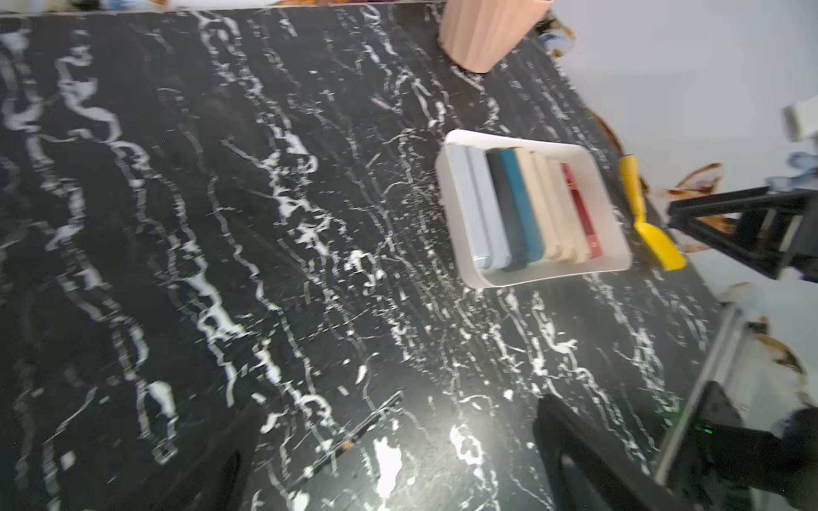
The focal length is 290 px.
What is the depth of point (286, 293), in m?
0.261
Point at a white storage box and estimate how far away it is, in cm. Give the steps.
Position in the image: (614, 259)
Edges: (523, 139), (543, 279)
Size in pixels = √((543 - 523)² + (279 - 139)²) = 141 px
Physical size ≈ 18.2 cm
Depth = focal length × physical size / size in pixels = 290 × 18.2 / 141 = 37.4 cm
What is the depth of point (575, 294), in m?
0.397
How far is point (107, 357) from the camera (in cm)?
20.4
